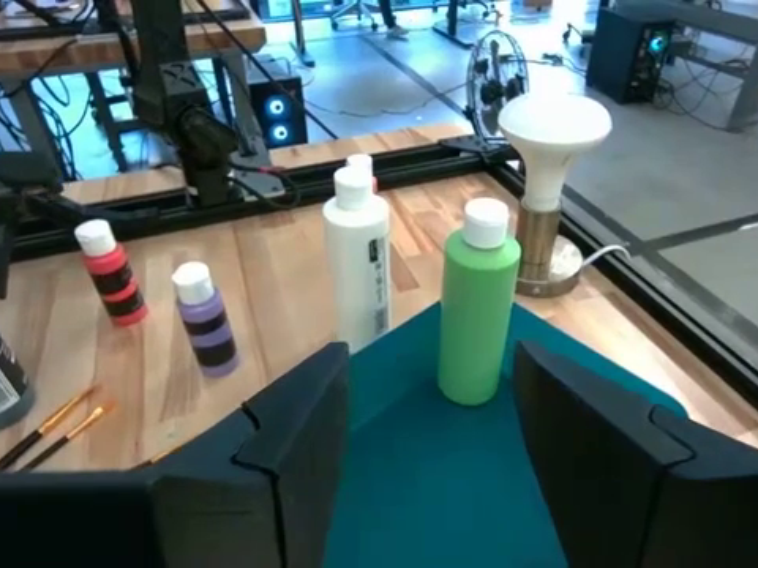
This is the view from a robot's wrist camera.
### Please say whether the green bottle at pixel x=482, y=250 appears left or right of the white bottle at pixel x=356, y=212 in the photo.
Right

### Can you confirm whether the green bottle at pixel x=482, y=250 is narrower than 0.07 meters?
Yes

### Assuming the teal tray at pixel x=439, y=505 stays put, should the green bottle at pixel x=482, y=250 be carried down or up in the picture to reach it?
Down

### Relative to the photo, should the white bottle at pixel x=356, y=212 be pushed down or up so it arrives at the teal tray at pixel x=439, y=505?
Down

